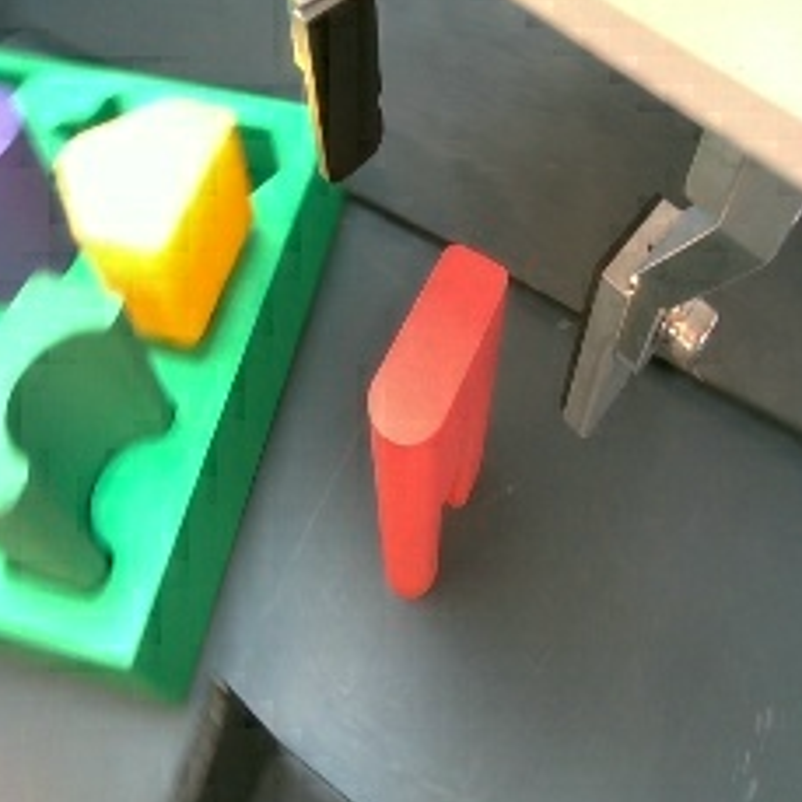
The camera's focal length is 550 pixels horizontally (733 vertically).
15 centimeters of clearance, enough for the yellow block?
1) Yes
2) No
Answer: 1
